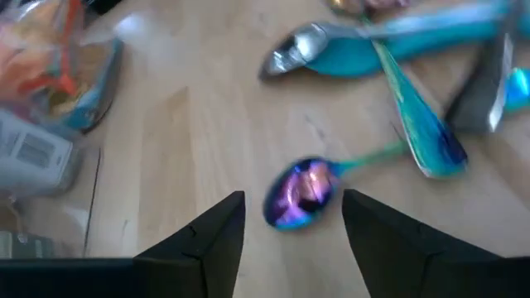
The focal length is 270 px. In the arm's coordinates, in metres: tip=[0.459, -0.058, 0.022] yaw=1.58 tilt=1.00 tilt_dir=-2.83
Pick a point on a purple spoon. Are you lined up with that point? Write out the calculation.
Purple spoon: pixel (300, 191)
Going straight down, the gripper lands at: (306, 212)
Gap right in the picture ≈ -0.001 m
Gap up in the picture ≈ 0.010 m
Picture right, in the arm's axes = (cos(yaw), sin(yaw)) = (cos(1.58), sin(1.58)) = (-0.009, 1.000)
Picture up, in the arm's axes = (-sin(yaw), cos(yaw)) = (-1.000, -0.009)
Move = gap right × picture right + gap up × picture up = -0.001 × (-0.009, 1.000) + 0.010 × (-1.000, -0.009) = (-0.010, -0.001) m
New position = tip + move = (0.459, -0.058) + (-0.010, -0.001) = (0.449, -0.059) m
Length of the move = √((-0.010)² + (-0.001)²) = 0.010 m
Lined up (within 0.02 m)? 0.010 < 0.02, so yes
